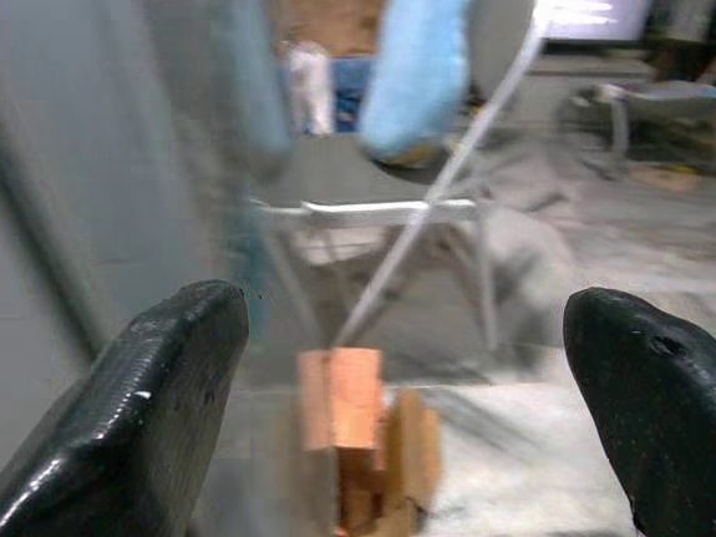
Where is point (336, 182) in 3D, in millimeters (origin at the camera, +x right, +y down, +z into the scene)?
(-39, -157, 938)

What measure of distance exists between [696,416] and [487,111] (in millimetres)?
806

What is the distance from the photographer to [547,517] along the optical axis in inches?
32.42

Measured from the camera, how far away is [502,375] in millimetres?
1070

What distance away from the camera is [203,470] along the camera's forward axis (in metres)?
0.082

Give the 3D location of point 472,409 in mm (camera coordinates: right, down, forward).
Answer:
(228, 282, 998)

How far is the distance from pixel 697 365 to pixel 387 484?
838mm

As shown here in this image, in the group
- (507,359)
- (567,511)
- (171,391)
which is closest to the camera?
(171,391)

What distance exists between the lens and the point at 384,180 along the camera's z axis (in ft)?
3.122

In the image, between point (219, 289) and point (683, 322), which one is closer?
point (683, 322)

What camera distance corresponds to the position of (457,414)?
0.989 metres

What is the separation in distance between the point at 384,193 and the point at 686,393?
2.823ft

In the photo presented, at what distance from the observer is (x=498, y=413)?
38.96 inches

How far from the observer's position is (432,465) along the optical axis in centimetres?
89.1

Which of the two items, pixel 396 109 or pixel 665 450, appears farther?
pixel 396 109

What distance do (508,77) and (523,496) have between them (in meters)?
0.695

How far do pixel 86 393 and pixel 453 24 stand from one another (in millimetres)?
973

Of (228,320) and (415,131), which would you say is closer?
(228,320)

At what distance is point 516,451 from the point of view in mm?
920

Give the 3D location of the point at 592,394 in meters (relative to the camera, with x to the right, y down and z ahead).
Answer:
(0.042, 0.023, 0.090)

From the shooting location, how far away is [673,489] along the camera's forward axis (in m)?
0.066

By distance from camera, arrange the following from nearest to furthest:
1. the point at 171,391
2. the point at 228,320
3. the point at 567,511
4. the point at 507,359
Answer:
the point at 171,391
the point at 228,320
the point at 567,511
the point at 507,359

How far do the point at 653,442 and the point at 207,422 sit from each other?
0.223ft
